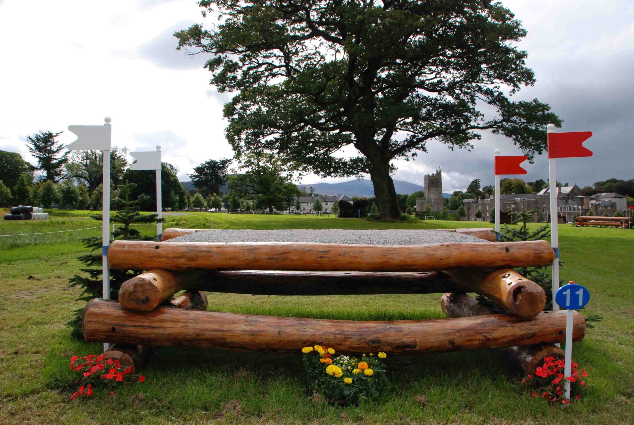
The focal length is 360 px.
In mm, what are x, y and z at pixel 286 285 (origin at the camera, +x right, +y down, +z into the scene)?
(-453, 1085, 5316)

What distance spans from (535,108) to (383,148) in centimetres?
821

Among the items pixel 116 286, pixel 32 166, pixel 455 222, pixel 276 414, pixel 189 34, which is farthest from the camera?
pixel 32 166

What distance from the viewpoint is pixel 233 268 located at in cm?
381

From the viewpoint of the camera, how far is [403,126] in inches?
861

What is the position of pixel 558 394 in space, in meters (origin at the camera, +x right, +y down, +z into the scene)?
(2.24, 1.69, 3.30)

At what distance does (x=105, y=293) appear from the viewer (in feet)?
13.3

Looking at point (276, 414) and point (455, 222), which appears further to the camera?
point (455, 222)

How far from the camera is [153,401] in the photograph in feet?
10.6

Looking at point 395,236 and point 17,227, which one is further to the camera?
point 17,227

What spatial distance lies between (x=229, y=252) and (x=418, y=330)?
2133mm

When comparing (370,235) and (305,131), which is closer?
(370,235)

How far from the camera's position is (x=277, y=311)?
19.2 feet

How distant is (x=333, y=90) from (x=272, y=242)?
55.5ft

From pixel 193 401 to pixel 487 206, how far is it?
254 feet

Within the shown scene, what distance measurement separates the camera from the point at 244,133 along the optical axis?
18.3 metres

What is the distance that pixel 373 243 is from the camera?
418 centimetres

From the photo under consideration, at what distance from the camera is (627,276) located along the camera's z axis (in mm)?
9680

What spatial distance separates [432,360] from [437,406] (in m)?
1.13

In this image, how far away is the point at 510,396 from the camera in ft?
11.1

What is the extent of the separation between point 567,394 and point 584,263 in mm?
10398

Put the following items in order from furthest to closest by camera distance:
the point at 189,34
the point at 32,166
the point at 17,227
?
the point at 32,166
the point at 189,34
the point at 17,227

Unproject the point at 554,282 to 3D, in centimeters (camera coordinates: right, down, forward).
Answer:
(262, 78, 394)
